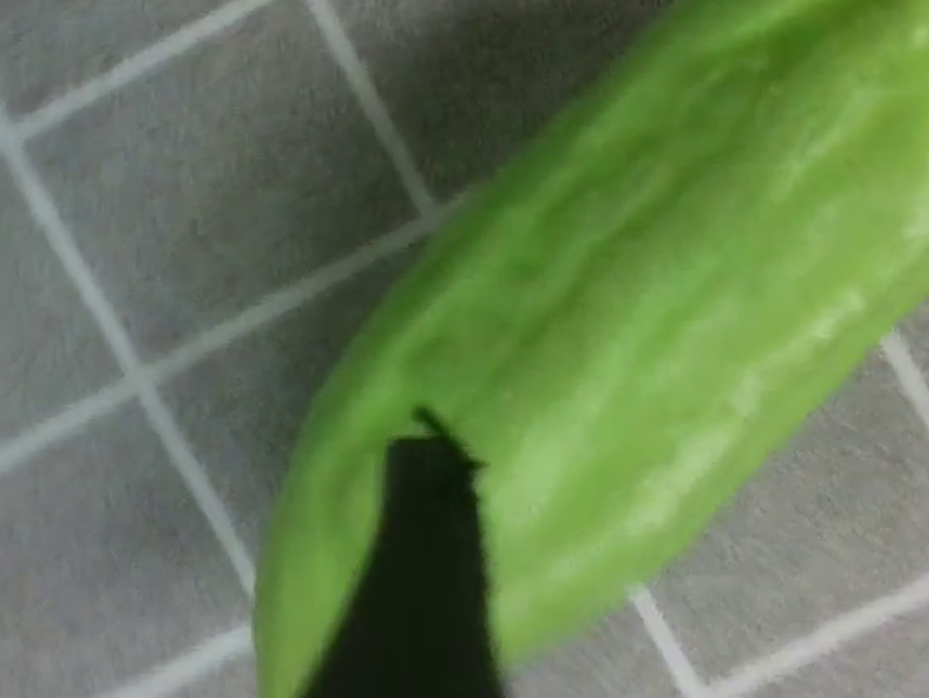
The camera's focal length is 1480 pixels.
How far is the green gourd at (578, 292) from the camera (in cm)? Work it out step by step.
Real span ≈ 4.4 cm
Edge pixels: (477, 193), (759, 469)
Apparent span = sqrt((759 - 477)^2 + (469 - 193)^2) = 395 px
Depth = focal length * real span / apparent span = 1480 * 4.4 / 395 = 16.5 cm
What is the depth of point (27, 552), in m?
0.21
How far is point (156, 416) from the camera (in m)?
0.21
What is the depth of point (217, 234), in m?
0.21
